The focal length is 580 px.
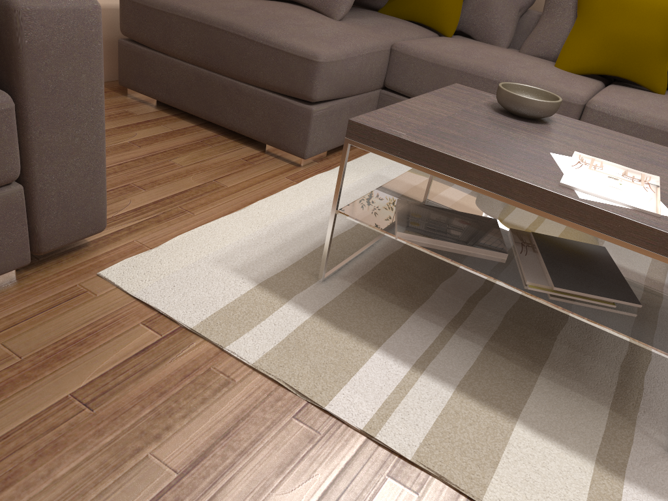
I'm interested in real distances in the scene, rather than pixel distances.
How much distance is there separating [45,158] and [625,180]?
1559 millimetres

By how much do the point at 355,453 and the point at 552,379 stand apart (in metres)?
0.69

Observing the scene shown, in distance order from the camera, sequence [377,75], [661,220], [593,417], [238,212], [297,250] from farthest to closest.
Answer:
[377,75] > [238,212] > [297,250] > [593,417] > [661,220]

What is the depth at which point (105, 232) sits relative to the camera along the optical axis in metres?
1.95

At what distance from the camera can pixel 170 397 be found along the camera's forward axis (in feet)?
4.50

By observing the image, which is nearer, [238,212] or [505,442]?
[505,442]

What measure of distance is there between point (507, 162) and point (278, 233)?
91 centimetres

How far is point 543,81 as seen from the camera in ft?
8.81

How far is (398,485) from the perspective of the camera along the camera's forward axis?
127cm

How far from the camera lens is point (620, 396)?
5.45 feet

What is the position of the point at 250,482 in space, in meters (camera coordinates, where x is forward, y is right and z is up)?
(1.21, -0.18, -0.48)

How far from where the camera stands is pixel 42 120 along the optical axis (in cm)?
149

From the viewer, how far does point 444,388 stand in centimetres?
155

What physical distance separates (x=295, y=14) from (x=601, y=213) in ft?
6.80

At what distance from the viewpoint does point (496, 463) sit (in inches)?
53.4

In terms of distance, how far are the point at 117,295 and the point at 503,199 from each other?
3.63 feet

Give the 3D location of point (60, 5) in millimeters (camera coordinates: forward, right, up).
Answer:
(1417, -670, 600)

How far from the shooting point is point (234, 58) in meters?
2.70

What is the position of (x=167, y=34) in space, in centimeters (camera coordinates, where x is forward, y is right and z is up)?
(286, -82, 107)

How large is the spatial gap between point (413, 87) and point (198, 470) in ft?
7.50

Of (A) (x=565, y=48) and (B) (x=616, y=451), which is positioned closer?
(B) (x=616, y=451)

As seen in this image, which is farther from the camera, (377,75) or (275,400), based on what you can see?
(377,75)

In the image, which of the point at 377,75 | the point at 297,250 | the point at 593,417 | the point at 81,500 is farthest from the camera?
the point at 377,75
